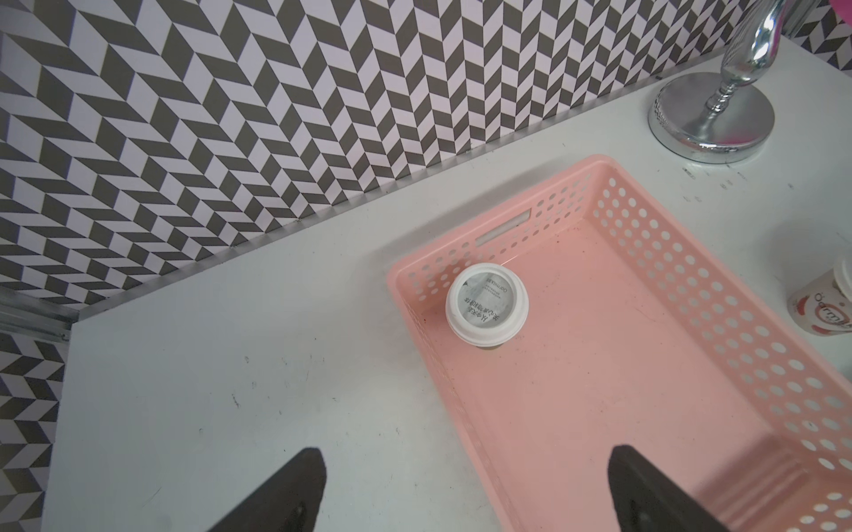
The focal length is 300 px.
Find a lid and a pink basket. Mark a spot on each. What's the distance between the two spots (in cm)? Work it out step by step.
Lid: pixel (486, 296), depth ≈ 26.7 cm
Pink basket: pixel (652, 357), depth ≈ 30.1 cm
Difference across the image ≈ 18.0 cm
Depth difference = 30.1 − 26.7 = 3.4 cm
Total distance = √(difference across the image² + depth difference²) = √(18.0² + 3.4²) = 18.3 cm
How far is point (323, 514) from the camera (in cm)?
27.5
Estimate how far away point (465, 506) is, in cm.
26.6
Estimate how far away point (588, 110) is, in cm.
47.0
